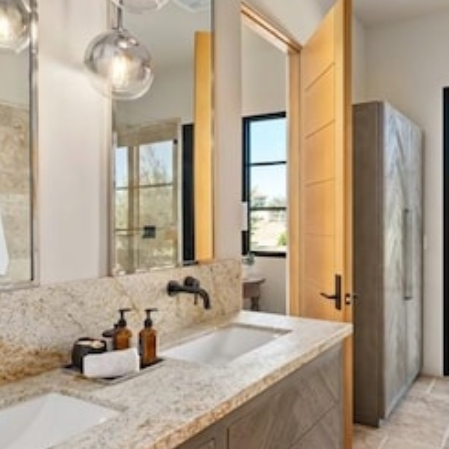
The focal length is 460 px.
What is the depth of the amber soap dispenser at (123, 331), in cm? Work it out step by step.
Opposite edges: (120, 308), (122, 350)
Real size ≈ 13.2 cm
Size in pixels = √((122 - 120)² + (350 - 308)²) = 42 px
Depth = focal length × real size / size in pixels = 460 × 13.2 / 42 = 144.6 cm
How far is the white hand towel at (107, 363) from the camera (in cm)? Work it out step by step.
Opposite edges: (82, 369), (139, 359)
Real size ≈ 16.8 cm
Size in pixels = √((139 - 82)² + (369 - 359)²) = 58 px
Depth = focal length × real size / size in pixels = 460 × 16.8 / 58 = 133.2 cm
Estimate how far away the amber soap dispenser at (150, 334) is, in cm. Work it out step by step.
Opposite edges: (146, 308), (149, 366)
Real size ≈ 18.6 cm
Size in pixels = √((149 - 146)² + (366 - 308)²) = 58 px
Depth = focal length × real size / size in pixels = 460 × 18.6 / 58 = 147.5 cm
